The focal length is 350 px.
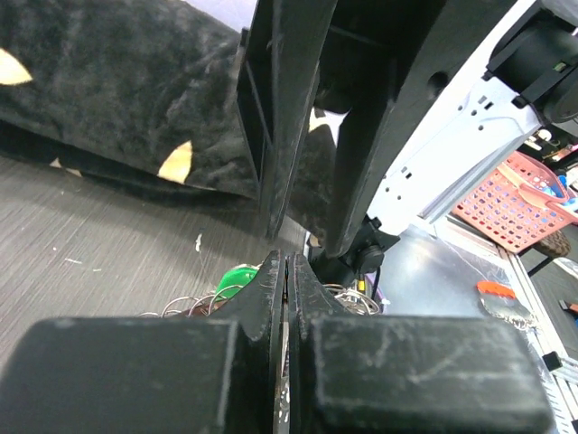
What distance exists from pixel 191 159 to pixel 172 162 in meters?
0.022

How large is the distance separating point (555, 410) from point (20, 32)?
89.0 cm

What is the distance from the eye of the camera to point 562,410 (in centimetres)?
58.2

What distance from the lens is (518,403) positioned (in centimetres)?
3.0

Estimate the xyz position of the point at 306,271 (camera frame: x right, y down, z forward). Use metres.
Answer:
(0.006, 0.017, 0.116)

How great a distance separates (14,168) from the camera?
1.425ft

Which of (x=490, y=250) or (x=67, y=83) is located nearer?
(x=67, y=83)

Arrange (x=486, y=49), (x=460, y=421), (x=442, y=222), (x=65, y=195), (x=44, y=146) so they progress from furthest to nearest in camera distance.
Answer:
(x=442, y=222), (x=65, y=195), (x=44, y=146), (x=486, y=49), (x=460, y=421)

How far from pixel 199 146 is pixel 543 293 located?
9.761 feet

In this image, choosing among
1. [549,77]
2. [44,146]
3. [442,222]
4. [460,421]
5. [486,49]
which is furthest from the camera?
[442,222]

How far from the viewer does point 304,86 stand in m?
0.124

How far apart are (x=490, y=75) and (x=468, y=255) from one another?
53.0 cm

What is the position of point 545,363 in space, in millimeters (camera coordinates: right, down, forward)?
(472, 267, 643)

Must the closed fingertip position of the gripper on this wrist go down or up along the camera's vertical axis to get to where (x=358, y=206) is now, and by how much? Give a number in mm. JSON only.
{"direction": "up", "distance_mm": 22}

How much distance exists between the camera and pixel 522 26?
33.7 centimetres

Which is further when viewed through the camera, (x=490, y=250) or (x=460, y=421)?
(x=490, y=250)

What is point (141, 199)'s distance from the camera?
484mm

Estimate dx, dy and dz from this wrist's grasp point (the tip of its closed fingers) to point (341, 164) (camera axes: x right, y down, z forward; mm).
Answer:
(27, -42, 17)

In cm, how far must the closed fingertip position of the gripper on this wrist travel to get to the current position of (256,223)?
41.6

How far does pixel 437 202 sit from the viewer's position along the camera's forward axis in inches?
31.31

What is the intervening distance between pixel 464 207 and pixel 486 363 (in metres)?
0.936

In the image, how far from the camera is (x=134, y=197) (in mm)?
482

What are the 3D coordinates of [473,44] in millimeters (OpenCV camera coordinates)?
(63, -60, 120)

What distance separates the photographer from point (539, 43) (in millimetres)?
330

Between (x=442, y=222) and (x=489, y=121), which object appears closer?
(x=489, y=121)

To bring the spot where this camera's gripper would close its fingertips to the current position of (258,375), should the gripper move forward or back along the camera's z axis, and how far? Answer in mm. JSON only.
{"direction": "back", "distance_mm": 96}

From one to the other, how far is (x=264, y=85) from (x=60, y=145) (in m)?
0.355
